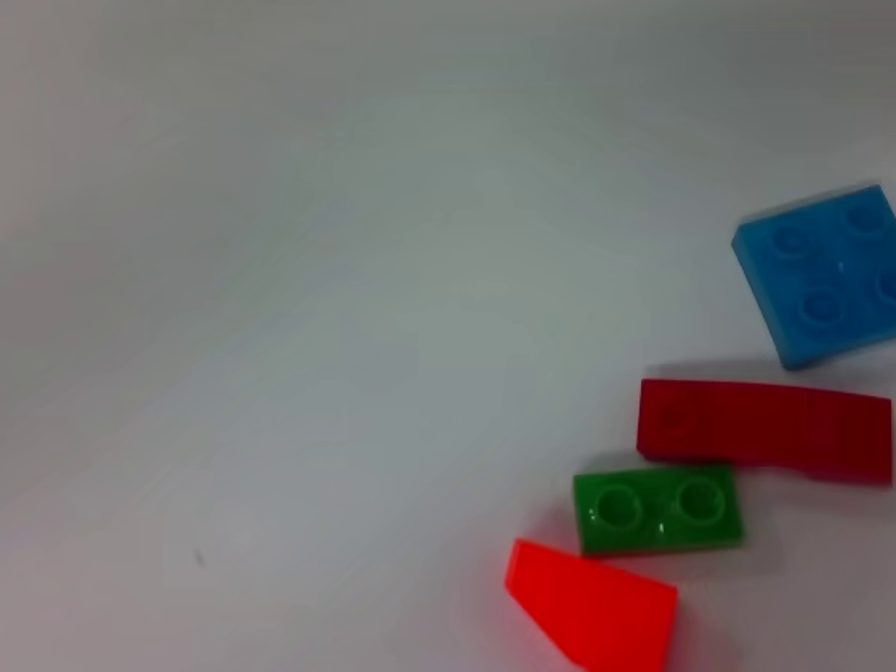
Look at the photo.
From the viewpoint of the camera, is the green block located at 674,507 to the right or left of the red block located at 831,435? Left.
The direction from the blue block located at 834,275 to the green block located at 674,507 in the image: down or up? Down.
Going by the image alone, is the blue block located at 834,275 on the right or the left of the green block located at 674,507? Right.
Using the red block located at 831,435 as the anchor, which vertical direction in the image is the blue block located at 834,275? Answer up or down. Up.
